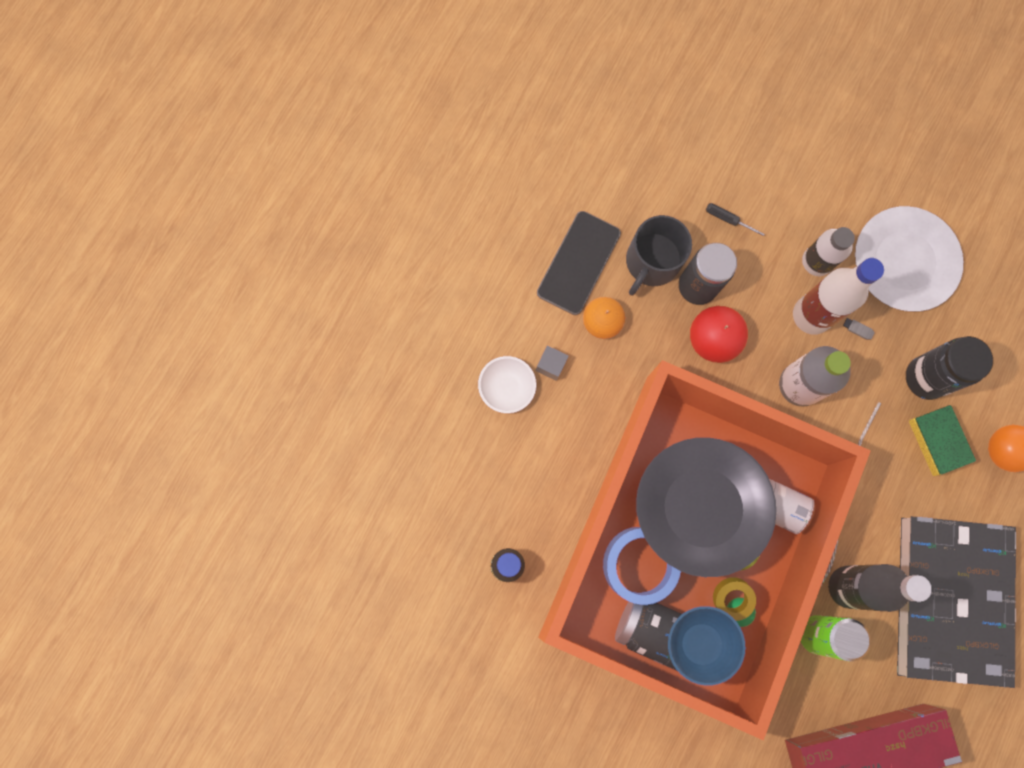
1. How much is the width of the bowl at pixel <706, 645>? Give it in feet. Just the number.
0.3
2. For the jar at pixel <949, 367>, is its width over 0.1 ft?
yes
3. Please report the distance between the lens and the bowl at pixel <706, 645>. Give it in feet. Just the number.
4.5
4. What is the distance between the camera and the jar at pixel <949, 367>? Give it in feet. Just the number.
4.6
